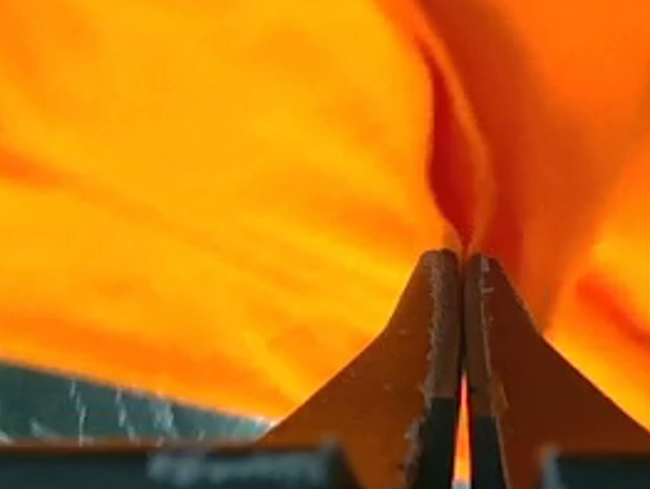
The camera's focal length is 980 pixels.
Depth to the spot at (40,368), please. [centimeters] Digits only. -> 30.5
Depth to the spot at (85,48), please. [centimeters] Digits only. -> 20.6
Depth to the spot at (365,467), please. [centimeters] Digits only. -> 7.6
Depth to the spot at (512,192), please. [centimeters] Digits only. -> 17.8
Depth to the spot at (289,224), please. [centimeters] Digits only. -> 21.2
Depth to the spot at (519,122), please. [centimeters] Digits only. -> 17.3
